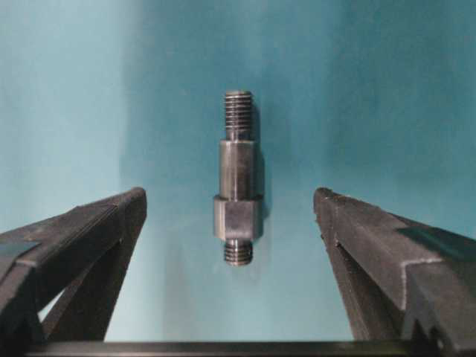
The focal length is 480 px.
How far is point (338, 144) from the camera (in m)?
0.193
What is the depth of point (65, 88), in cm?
18.4
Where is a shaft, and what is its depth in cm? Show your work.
Position in the image: (239, 176)
Endpoints: (236, 265), (242, 91)
Size in the image = √((242 − 236)² + (265 − 91)²) = 174 px
Physical size ≈ 6.7 cm
Distance from the camera = focal length × physical size / size in the image = 480 × 6.7 / 174 = 18.5 cm
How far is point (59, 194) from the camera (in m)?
0.194
